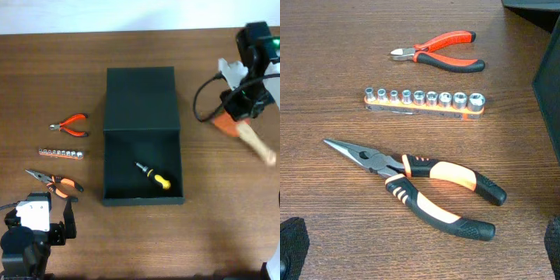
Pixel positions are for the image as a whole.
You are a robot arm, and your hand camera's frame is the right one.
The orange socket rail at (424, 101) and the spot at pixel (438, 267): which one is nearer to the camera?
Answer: the spot at pixel (438, 267)
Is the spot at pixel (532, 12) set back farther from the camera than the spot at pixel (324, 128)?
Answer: Yes.
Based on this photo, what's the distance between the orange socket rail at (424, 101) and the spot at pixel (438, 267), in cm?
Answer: approx 14.9 cm
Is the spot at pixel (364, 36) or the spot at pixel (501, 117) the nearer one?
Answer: The spot at pixel (501, 117) is the nearer one.
